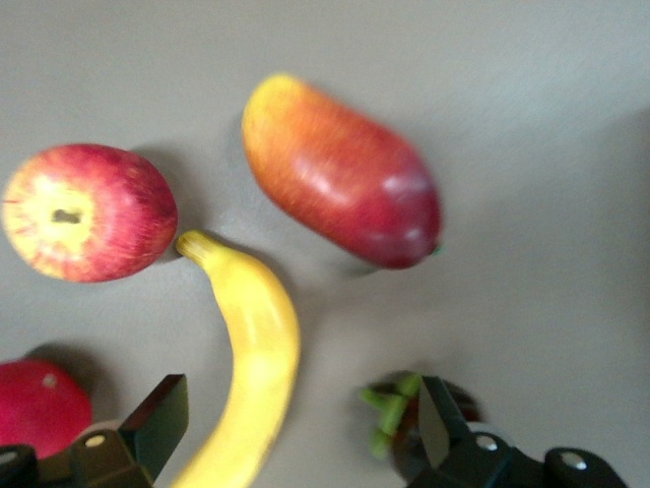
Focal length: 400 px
Question: If you stood behind the lens, would the banana be on your right compared to the apple?
Answer: yes

Question: To swap the apple and the banana, which way should someone at the camera slide the banana, right or left?
Answer: left

Question: A curtain is lowered over the photo from its top edge. Which of the banana or the apple gets covered first?
Answer: the apple

